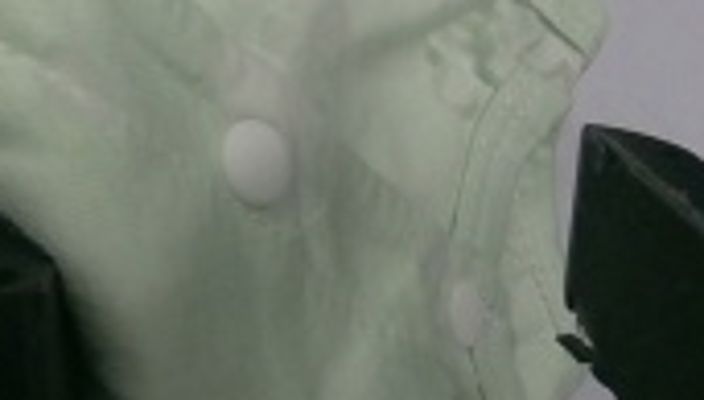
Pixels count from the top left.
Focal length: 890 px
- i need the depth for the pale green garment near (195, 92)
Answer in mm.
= 75
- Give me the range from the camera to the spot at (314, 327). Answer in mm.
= 97
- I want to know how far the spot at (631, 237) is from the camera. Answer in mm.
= 91
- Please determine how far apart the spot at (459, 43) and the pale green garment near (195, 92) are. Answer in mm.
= 76
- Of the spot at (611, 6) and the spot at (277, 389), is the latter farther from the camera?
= no
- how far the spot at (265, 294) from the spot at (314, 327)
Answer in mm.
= 20
